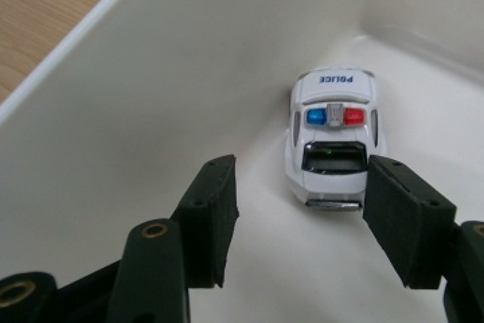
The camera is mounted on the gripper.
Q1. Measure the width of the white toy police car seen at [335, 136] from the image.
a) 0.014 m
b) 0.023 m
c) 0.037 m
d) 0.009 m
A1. c

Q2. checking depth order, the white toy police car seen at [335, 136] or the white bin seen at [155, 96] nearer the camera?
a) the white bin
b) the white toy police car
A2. a

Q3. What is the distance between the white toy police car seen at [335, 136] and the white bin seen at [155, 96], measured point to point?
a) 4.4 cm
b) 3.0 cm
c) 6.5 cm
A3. c

